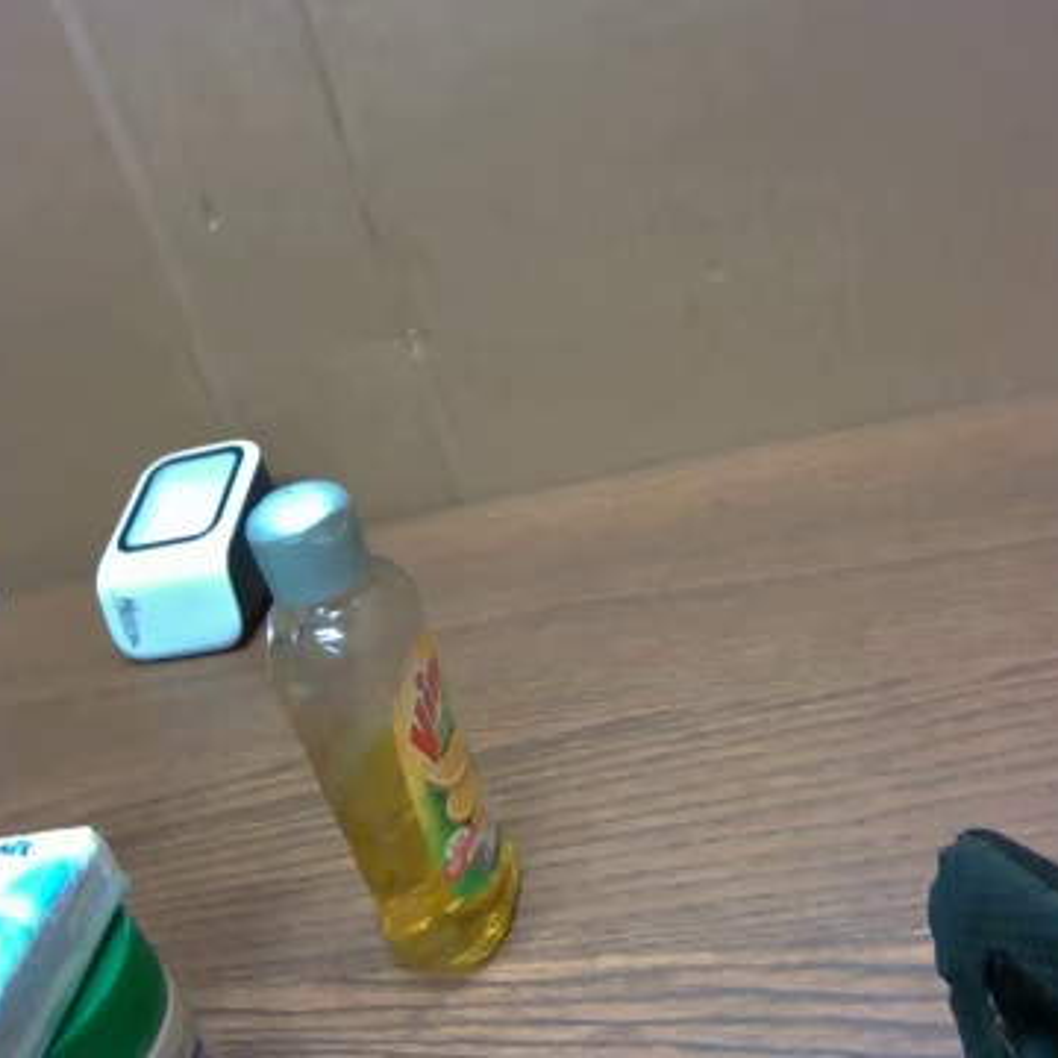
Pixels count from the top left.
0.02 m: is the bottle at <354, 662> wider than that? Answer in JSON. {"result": true}
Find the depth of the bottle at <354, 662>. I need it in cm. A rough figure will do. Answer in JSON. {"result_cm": 27}
